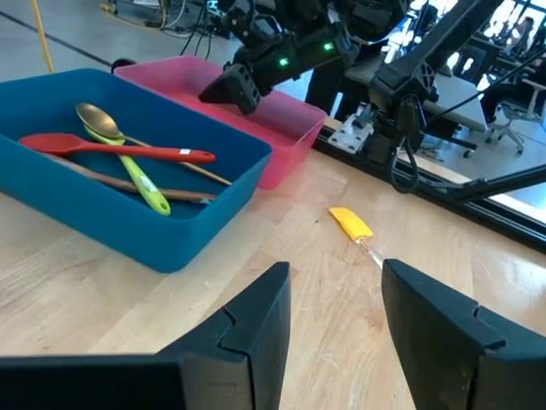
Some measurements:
Splitting the picture with one vertical line so the yellow spatula near (354, 226) and the gold spoon near (96, 119) land on different sides, which side gets the yellow spatula near (354, 226): left or right?
right
A horizontal line sweeps down the photo from the top edge. Which of the gold spoon near (96, 119) or the yellow spatula near (354, 226) does it touch first?
the gold spoon
To grab the gold spoon near (96, 119), should the operator jog the gripper to the left or right, as seen in the camera image?
left
If a waterline drawn on the image rose steadily from its bottom edge, which of the yellow spatula near (354, 226) or the gold spoon near (96, 119) would it reach first?
the yellow spatula
